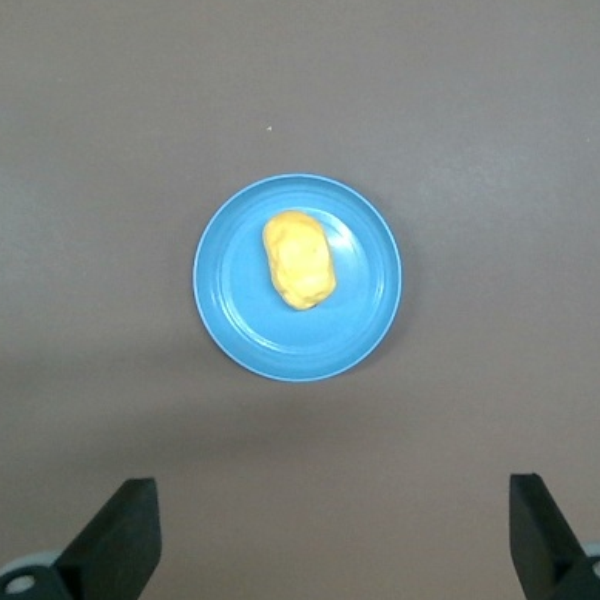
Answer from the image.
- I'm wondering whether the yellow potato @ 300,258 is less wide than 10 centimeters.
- Yes.
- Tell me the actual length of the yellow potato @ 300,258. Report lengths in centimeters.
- I make the yellow potato @ 300,258 about 8.8 centimeters.
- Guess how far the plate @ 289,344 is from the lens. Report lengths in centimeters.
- About 58.2 centimeters from the camera.
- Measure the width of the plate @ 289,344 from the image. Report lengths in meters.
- Something like 0.196 meters.
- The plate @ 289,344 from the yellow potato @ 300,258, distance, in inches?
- Just about 3.8 inches.
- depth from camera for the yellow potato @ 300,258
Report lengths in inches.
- 21.0 inches from the camera.
